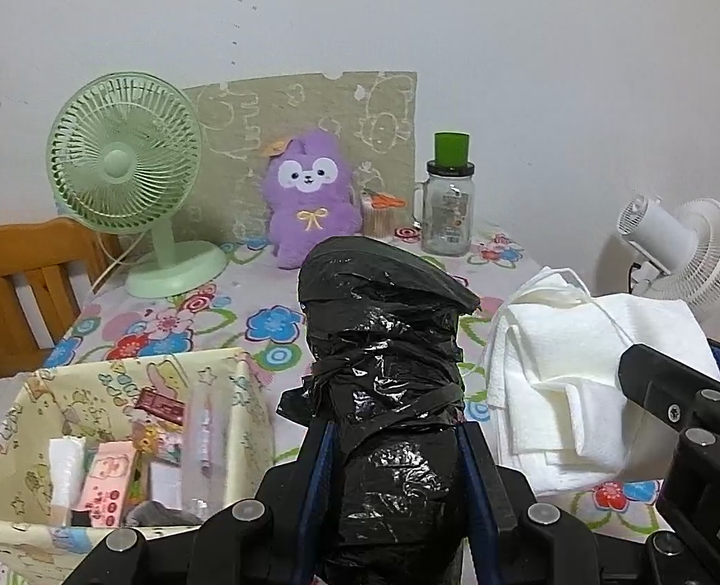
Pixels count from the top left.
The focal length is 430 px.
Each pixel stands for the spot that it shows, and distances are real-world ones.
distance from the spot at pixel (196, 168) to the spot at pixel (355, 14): 36.4 centimetres
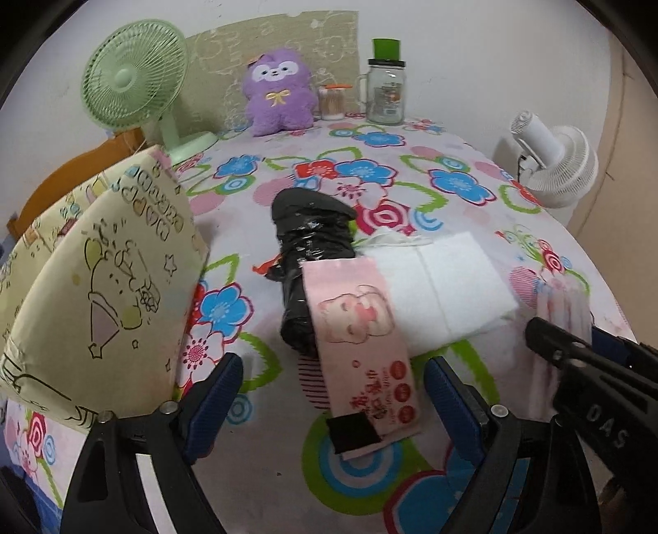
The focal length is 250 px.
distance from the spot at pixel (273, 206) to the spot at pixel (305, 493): 16.1 centimetres
